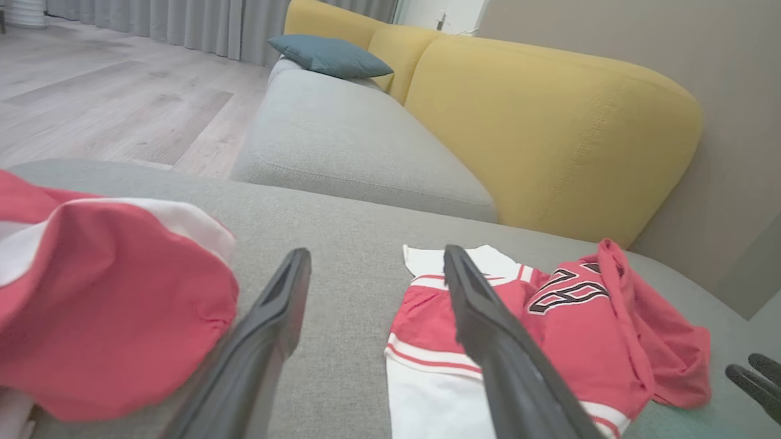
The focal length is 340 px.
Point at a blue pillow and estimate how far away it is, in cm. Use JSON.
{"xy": [329, 56], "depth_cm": 155.5}
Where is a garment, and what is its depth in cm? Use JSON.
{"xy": [625, 349], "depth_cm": 21.6}
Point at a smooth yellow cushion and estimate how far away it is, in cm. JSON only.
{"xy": [570, 127], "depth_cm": 65.6}
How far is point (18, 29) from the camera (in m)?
2.146
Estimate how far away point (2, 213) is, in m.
0.137
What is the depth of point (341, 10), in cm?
254.6
